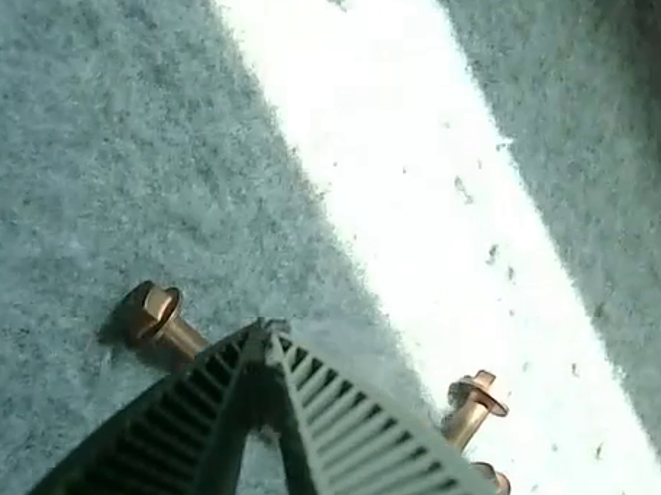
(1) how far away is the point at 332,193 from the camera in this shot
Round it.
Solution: 9 inches
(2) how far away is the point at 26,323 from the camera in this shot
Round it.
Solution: 7 inches
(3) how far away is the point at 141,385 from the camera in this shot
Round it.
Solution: 7 inches
